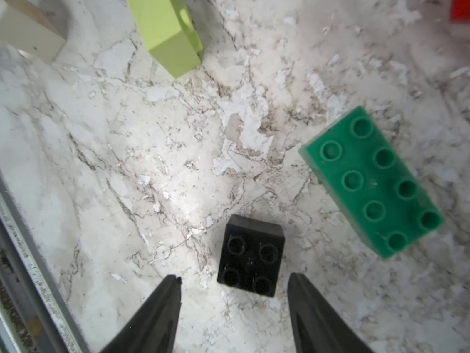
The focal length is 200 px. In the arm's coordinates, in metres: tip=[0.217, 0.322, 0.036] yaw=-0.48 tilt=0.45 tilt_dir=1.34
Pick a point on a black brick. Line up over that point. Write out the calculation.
Black brick: pixel (251, 253)
Where the gripper would land: (232, 280)
Gap right in the picture ~ 0.010 m
Gap up in the picture ~ 0.013 m
Picture right, in the arm's axes = (cos(yaw), sin(yaw)) = (cos(-0.48), sin(-0.48)) = (0.887, -0.462)
Picture up, in the arm's axes = (-sin(yaw), cos(yaw)) = (0.462, 0.887)
Move = gap right * picture right + gap up * picture up = 0.010 * (0.887, -0.462) + 0.013 * (0.462, 0.887) = (0.015, 0.007) m
New position = tip + move = (0.217, 0.322) + (0.015, 0.007) = (0.232, 0.329) m
Length of the move = sqrt(0.015**2 + 0.007**2) = 0.017 m
Lined up already (within 0.02 m)? 0.017 < 0.02, so yes
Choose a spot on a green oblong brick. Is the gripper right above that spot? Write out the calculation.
Green oblong brick: pixel (373, 183)
Where the gripper would land: (232, 280)
Gap right in the picture ~ 0.068 m
Gap up in the picture ~ 0.048 m
Picture right, in the arm's axes = (cos(yaw), sin(yaw)) = (cos(-0.48), sin(-0.48)) = (0.887, -0.462)
Picture up, in the arm's axes = (-sin(yaw), cos(yaw)) = (0.462, 0.887)
Move = gap right * picture right + gap up * picture up = 0.068 * (0.887, -0.462) + 0.048 * (0.462, 0.887) = (0.082, 0.011) m
New position = tip + move = (0.217, 0.322) + (0.082, 0.011) = (0.299, 0.333) m
Length of the move = sqrt(0.082**2 + 0.011**2) = 0.083 m
Lined up (within 0.02 m)? 0.083 >= 0.02, so no
